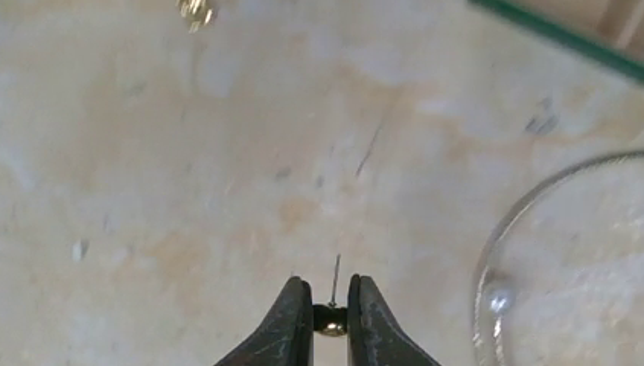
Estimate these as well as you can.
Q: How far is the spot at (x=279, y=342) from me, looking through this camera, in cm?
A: Looks like 10.1 cm.
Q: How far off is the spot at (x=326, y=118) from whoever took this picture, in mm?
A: Estimated at 223 mm.
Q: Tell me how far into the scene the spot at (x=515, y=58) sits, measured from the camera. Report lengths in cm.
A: Depth: 20.7 cm.
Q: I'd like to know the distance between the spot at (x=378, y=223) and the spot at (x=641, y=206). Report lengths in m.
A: I'd say 0.085 m.
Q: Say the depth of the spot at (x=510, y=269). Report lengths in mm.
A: Looks like 216 mm.
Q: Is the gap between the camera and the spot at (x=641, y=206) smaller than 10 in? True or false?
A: true
